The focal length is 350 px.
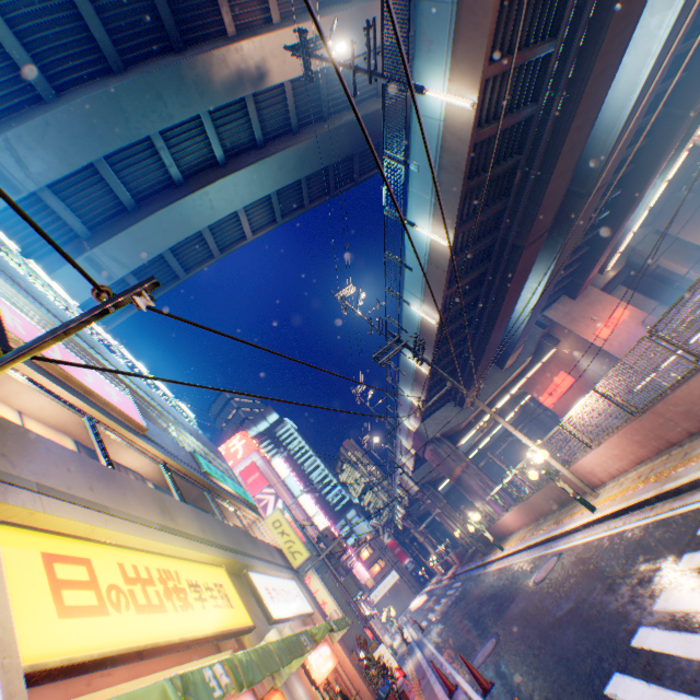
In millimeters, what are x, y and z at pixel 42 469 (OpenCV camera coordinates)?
(-3608, 1404, 4102)

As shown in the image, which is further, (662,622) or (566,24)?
(566,24)

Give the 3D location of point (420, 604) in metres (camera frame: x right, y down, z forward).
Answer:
(8.25, 29.74, 40.94)

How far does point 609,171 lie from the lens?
17516mm

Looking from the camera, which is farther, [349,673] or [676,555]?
[349,673]

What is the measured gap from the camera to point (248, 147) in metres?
21.7

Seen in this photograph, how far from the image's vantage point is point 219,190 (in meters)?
20.6

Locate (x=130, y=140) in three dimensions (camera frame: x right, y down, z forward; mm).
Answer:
(-10338, -9874, 16500)

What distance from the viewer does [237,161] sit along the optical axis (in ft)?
70.5

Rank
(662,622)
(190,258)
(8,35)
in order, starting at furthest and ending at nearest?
(190,258) → (8,35) → (662,622)

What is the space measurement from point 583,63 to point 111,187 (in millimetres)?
21034

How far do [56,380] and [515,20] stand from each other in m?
14.2

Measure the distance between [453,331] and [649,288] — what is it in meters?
31.0

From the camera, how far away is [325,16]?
19.1 m

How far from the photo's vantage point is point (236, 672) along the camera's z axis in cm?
330

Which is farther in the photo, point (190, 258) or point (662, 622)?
point (190, 258)

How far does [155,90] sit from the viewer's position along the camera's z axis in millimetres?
16031

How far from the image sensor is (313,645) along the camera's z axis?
20.1 feet

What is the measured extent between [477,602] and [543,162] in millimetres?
18959

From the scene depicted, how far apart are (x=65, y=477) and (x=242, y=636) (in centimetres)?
464

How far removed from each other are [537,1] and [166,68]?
596 inches

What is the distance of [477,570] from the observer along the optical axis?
23.5 metres

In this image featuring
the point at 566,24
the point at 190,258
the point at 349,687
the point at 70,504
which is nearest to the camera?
the point at 70,504
